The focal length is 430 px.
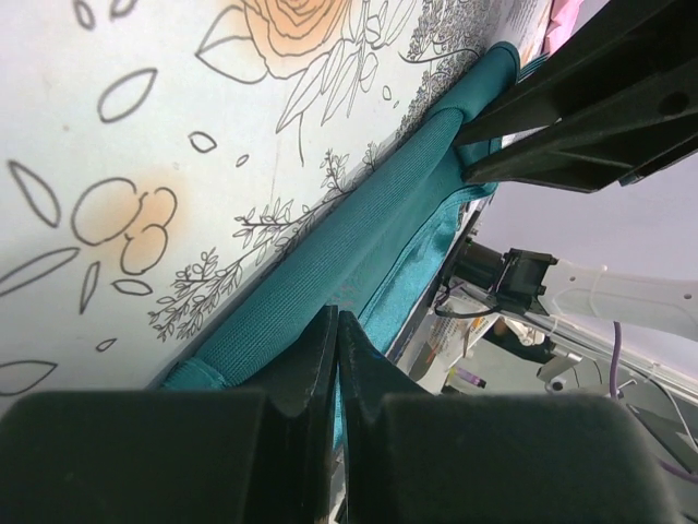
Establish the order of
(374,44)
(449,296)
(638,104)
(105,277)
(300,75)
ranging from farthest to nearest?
(449,296)
(638,104)
(374,44)
(300,75)
(105,277)

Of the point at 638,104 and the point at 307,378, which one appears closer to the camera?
the point at 307,378

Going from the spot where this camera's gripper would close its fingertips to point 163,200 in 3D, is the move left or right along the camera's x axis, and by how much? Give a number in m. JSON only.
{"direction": "left", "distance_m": 0.024}

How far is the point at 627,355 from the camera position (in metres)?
0.890

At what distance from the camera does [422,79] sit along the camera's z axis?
141 millimetres

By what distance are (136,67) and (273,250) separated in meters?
0.055

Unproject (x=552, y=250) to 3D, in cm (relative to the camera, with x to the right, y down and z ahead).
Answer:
(43.2, -3.1, 86.7)

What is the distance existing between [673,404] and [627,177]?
36.54 inches

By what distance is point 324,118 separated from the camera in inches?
3.66

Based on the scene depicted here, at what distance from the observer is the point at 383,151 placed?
0.139 m

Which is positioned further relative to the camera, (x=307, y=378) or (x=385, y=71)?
(x=385, y=71)

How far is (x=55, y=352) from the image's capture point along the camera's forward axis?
2.17 inches

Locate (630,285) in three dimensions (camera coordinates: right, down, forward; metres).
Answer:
(0.345, 0.023, 0.502)

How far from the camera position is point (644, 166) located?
217mm

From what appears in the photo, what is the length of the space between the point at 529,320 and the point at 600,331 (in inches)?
5.76

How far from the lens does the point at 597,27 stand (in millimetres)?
173

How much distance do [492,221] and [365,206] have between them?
2.788 ft

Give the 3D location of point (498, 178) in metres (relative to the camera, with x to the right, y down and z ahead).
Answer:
(0.076, -0.042, 0.206)

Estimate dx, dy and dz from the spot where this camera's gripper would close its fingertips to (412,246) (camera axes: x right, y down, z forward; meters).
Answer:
(0.037, -0.028, 0.064)

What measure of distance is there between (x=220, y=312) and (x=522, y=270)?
1.927ft

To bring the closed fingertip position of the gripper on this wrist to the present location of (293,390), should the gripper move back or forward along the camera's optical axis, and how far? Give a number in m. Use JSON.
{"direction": "back", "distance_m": 0.072}

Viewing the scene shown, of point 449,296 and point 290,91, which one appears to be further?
point 449,296

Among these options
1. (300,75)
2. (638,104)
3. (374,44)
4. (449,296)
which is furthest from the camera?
(449,296)

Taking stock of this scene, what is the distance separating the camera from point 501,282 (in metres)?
0.618

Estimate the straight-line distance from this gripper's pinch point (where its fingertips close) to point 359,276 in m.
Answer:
0.021

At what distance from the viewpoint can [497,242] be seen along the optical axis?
36.29 inches

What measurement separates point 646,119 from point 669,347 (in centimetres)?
91.1
